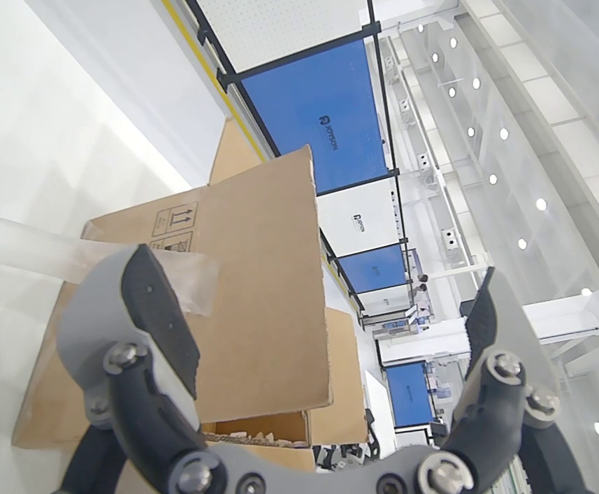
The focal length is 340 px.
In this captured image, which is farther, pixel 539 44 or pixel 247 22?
pixel 539 44

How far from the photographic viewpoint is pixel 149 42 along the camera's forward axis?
168.5cm

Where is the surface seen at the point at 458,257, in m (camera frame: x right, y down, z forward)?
(3.138, 0.206, 6.372)

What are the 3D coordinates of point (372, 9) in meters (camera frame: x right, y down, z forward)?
(0.458, -1.506, 2.072)

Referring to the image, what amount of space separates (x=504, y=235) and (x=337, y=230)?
168.86 inches

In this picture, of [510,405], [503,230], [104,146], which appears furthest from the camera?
[503,230]

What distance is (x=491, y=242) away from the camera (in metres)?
6.431

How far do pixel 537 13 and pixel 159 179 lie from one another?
23.308 feet

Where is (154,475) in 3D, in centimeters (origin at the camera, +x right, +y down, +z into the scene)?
(-2.9, 4.6, 6.6)

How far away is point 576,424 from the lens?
5.056 metres

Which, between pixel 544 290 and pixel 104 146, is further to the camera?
pixel 544 290

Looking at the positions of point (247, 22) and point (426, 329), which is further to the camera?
point (426, 329)

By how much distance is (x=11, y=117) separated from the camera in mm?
340

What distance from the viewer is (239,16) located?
6.905 ft

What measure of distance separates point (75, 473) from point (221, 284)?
18.3cm

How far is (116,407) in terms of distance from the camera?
0.240ft

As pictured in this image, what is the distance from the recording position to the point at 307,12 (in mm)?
2083

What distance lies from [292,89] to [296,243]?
258.1 centimetres

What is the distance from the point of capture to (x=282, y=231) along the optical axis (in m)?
0.254

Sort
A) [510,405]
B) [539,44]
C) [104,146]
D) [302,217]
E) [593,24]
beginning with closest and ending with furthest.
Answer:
[510,405]
[302,217]
[104,146]
[593,24]
[539,44]

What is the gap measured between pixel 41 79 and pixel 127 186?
15.1 centimetres

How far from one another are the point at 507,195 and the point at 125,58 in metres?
6.888

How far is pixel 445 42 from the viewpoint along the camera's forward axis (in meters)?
7.104
